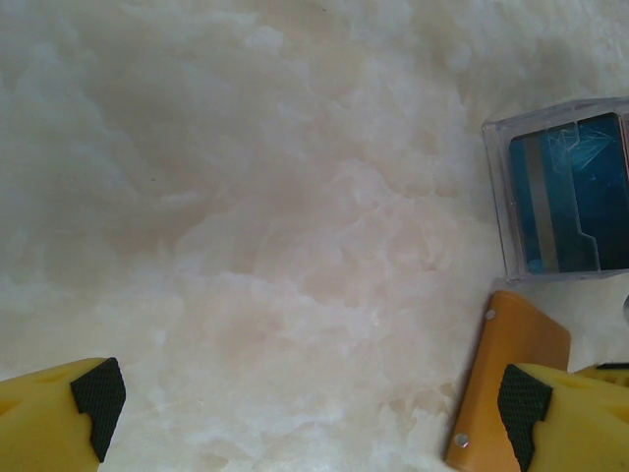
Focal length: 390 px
**Question:** Give the depth of the counter at pixel [246, 197] relative to the camera.
**Answer:** 170mm.

**Question:** Which one's further back, the surface at [83, 290] or the surface at [470, 293]?
**Answer:** The surface at [470, 293].

**Question:** Could you work out the distance between the counter at pixel [246, 197] and the surface at [87, 143]?
**Answer:** 64mm.

**Question:** please estimate depth for the surface at [582, 167]
**Answer:** 222mm.

